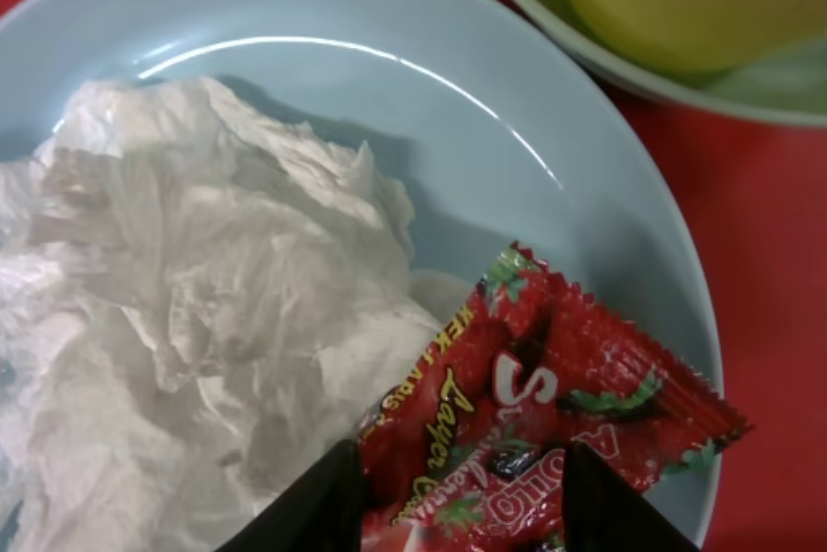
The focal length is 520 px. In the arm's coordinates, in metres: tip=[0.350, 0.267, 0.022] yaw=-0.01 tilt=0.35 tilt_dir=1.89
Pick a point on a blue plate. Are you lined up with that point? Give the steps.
Blue plate: at (411, 66)
Spot straight below the gripper: (460, 465)
Error right in the picture ≈ -0.013 m
Error up in the picture ≈ 0.076 m
Picture right, in the arm's axes = (cos(yaw), sin(yaw)) = (cos(-0.01), sin(-0.01)) = (1.000, -0.010)
Picture up, in the arm's axes = (-sin(yaw), cos(yaw)) = (0.010, 1.000)
Move = error right × picture right + error up × picture up = -0.013 × (1.000, -0.010) + 0.076 × (0.010, 1.000) = (-0.012, 0.076) m
New position = tip + move = (0.350, 0.267) + (-0.012, 0.076) = (0.338, 0.343) m
Distance to move = √((-0.012)² + 0.076²) = 0.077 m
Lined up (within 0.02 m)? 0.077 ≥ 0.02, so no
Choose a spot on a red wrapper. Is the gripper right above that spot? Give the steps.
Red wrapper: at (539, 374)
Spot straight below the gripper: (460, 465)
Error right in the picture ≈ 0.014 m
Error up in the picture ≈ 0.021 m
Picture right, in the arm's axes = (cos(yaw), sin(yaw)) = (cos(-0.01), sin(-0.01)) = (1.000, -0.010)
Picture up, in the arm's axes = (-sin(yaw), cos(yaw)) = (0.010, 1.000)
Move = error right × picture right + error up × picture up = 0.014 × (1.000, -0.010) + 0.021 × (0.010, 1.000) = (0.014, 0.021) m
New position = tip + move = (0.350, 0.267) + (0.014, 0.021) = (0.364, 0.288) m
Distance to move = √(0.014² + 0.021²) = 0.025 m
Lined up (within 0.02 m)? 0.025 ≥ 0.02, so no
